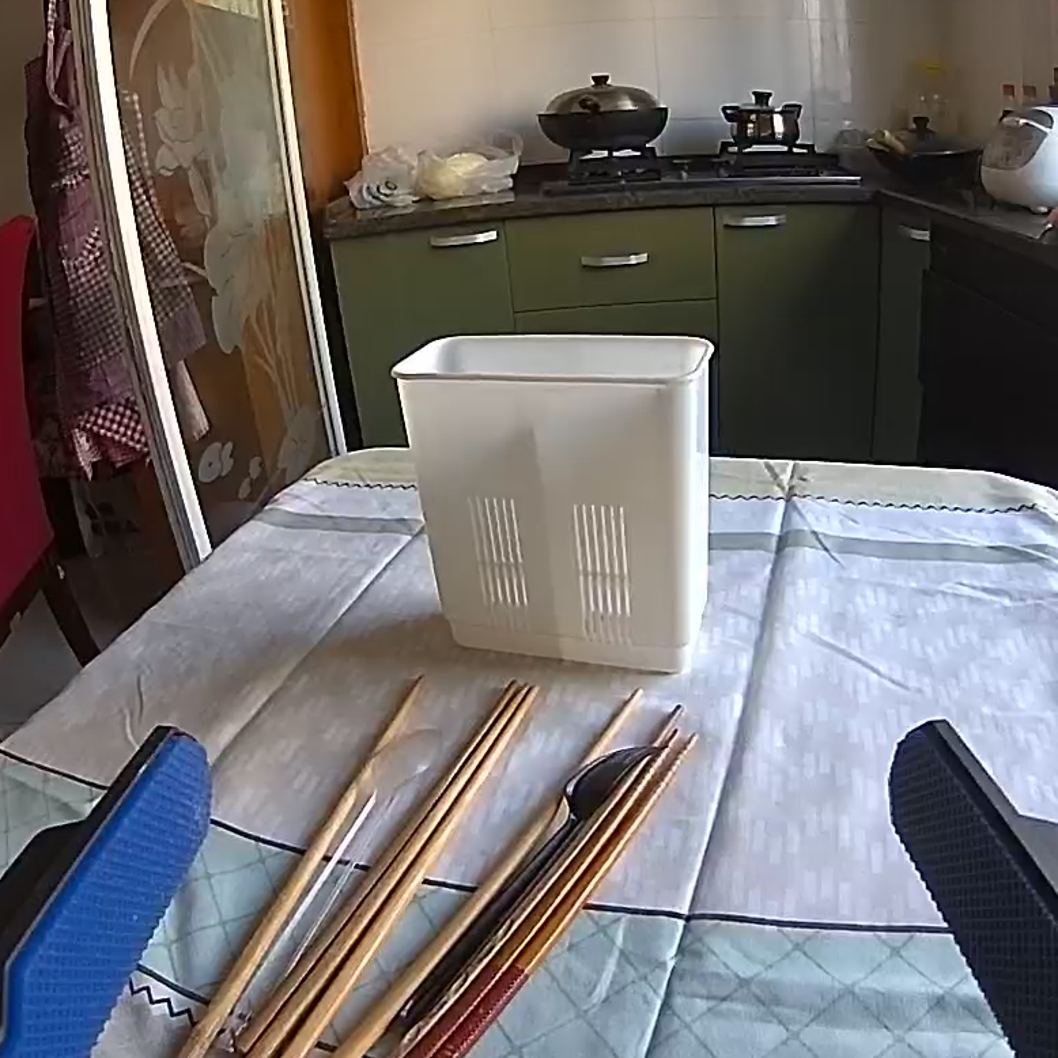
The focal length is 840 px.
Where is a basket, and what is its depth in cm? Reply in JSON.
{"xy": [558, 454], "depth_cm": 37.3}
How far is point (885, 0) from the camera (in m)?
1.971
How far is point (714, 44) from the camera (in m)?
2.060
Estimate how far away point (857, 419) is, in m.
1.992
